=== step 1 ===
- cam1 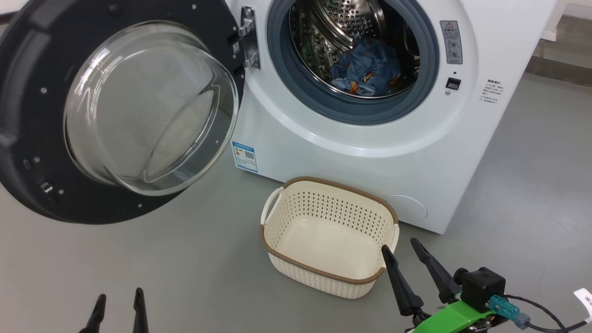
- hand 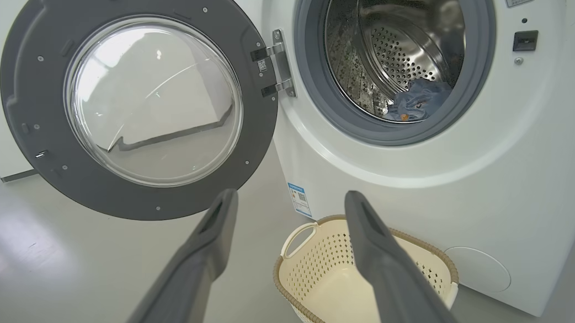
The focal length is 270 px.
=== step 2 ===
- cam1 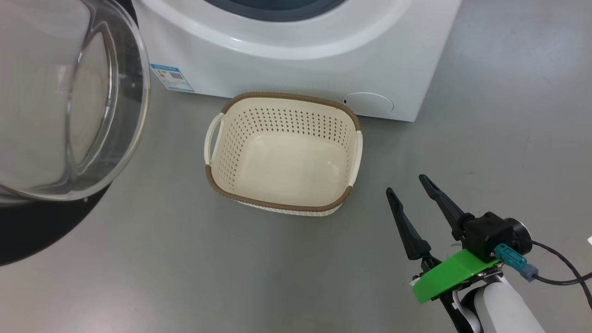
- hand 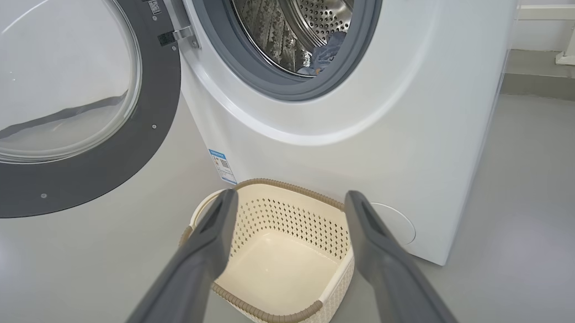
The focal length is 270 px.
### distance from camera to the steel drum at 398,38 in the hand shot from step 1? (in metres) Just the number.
0.635

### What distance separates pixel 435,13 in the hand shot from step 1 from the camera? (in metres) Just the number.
0.589

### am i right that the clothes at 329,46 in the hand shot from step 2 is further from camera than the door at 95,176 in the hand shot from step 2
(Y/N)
Y.

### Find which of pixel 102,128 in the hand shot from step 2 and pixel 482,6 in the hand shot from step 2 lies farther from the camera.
pixel 102,128 in the hand shot from step 2

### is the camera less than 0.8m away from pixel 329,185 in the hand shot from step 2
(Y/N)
Y.

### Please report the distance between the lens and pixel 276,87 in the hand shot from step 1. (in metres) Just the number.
0.540

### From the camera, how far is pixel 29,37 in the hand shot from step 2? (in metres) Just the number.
0.335

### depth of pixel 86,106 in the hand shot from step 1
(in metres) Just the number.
0.393

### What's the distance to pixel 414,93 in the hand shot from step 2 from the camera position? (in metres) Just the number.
0.302

